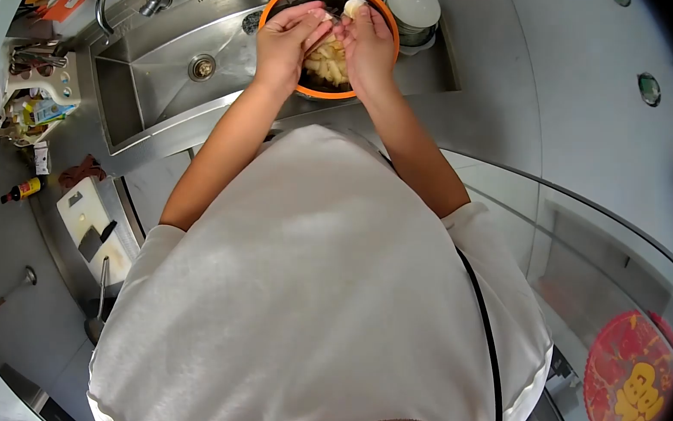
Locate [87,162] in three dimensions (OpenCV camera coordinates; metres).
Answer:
(-0.837, -0.183, 0.592)

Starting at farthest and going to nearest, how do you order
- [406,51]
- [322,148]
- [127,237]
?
1. [127,237]
2. [406,51]
3. [322,148]

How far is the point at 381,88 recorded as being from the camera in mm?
324

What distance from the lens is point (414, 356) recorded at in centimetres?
16.8

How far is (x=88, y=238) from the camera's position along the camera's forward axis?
0.67m

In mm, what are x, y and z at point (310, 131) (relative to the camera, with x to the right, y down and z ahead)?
(-35, -115, 373)

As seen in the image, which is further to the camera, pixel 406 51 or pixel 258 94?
pixel 406 51

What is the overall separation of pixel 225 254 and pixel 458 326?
0.690 feet

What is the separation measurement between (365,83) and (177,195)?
301 millimetres

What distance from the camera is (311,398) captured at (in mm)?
141

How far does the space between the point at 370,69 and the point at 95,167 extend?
0.86m

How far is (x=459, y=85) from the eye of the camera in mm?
626

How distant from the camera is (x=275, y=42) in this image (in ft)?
0.96

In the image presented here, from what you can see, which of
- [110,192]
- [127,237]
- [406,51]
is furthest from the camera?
[127,237]

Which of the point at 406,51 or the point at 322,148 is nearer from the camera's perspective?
the point at 322,148

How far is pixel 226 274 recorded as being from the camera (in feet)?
0.68

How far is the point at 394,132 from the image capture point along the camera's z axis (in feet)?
1.15

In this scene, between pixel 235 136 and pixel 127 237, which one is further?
pixel 127 237

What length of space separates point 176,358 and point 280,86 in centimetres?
32.1

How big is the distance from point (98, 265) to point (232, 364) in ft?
3.28

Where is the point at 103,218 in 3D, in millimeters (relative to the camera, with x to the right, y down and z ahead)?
(-801, 19, 658)

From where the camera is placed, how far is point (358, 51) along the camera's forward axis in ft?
0.99

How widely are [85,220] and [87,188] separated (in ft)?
0.43
